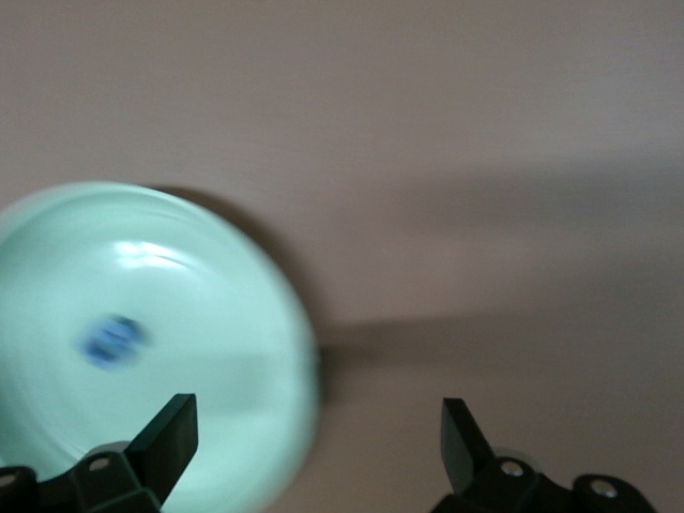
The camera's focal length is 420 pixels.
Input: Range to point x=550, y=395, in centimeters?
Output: 22.5
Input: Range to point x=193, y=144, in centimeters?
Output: 22.3
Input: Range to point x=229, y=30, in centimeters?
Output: 21.4
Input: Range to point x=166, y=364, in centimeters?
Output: 23.8
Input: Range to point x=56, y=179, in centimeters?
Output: 23.4
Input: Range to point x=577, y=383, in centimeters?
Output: 22.3
